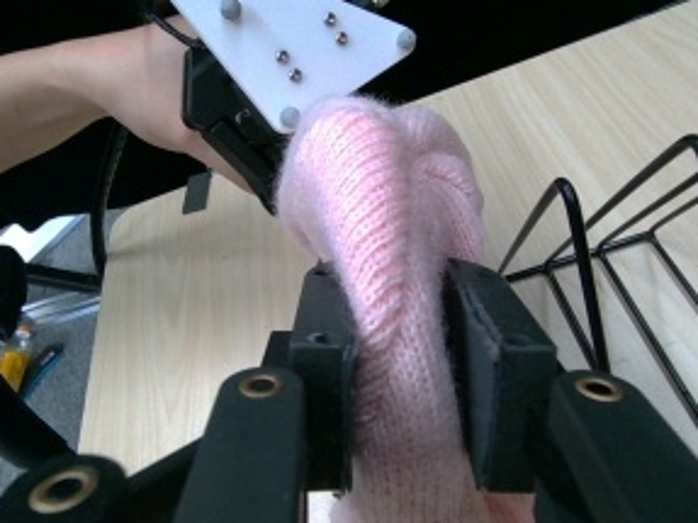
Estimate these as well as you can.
distance from camera to the knit @ column 392, row 288: 9.1 centimeters.
distance from camera to the spot at column 511, row 383: 7.8 centimeters.
distance from camera to the spot at column 76, row 18: 95.8 centimeters.
distance from camera to the spot at column 601, row 30: 118.7 centimeters.
distance from camera to the spot at column 220, row 254: 41.1 centimeters.
distance from camera to the spot at column 239, row 54: 16.6 centimeters.
